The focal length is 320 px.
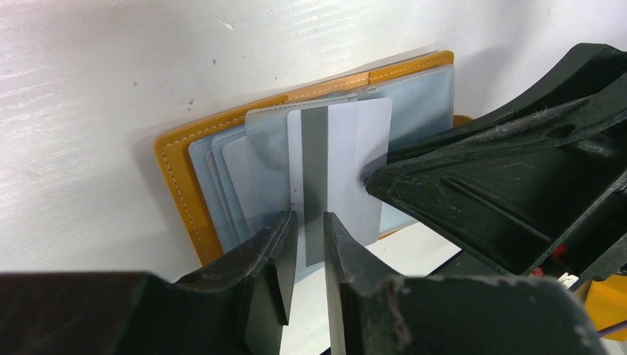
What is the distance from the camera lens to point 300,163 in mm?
145

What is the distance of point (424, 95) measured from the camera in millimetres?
170

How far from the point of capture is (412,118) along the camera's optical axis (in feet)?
0.56

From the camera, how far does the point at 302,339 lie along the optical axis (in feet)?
0.70

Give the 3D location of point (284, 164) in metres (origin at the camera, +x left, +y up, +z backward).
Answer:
(0.015, 0.007, -0.142)

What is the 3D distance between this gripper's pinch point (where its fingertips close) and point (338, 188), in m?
0.02

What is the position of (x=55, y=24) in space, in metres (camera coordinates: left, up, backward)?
(0.076, 0.045, -0.092)

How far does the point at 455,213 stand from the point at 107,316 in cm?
14.7

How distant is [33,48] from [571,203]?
0.643 ft

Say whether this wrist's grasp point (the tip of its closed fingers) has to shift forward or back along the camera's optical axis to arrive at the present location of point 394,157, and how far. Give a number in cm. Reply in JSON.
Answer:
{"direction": "forward", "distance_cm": 2.2}

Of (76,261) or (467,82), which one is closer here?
(76,261)

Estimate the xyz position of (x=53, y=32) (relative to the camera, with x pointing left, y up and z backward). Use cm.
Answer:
(7.7, 4.3, -9.2)

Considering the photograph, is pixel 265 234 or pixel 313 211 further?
pixel 313 211

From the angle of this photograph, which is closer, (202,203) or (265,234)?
(265,234)

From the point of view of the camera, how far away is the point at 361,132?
0.502 feet

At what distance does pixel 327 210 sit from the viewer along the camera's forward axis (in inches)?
6.48

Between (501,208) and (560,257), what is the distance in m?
0.03

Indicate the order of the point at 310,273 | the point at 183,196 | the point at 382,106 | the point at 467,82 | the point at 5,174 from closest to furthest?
the point at 5,174 → the point at 183,196 → the point at 382,106 → the point at 310,273 → the point at 467,82

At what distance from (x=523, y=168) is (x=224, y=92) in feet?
0.42

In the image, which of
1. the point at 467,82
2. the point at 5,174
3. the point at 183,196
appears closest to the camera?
the point at 5,174

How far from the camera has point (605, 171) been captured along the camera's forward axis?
0.12 m

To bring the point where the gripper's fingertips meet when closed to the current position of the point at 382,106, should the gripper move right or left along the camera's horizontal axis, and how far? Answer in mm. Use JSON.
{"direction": "right", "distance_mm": 36}

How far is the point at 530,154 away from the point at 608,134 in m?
0.03

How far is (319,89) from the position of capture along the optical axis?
14.7 cm

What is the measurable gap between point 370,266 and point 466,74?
0.17 meters

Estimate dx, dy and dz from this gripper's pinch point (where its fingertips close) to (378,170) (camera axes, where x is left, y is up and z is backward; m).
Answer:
(-0.034, 0.022, -0.005)

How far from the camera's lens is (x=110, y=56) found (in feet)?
0.33
